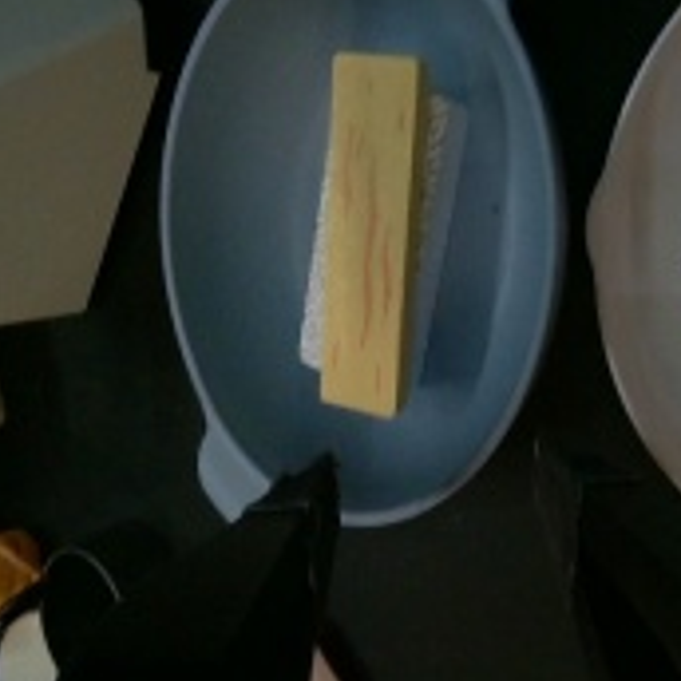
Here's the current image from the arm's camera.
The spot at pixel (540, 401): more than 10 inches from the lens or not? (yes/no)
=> no
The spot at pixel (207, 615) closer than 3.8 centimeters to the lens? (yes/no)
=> no
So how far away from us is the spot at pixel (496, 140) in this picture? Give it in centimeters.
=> 18.8 centimeters
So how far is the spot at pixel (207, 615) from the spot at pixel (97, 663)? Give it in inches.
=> 0.5 inches
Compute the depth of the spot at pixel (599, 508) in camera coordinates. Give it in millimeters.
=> 103 millimeters
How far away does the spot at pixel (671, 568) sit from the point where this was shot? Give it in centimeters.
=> 8.1 centimeters
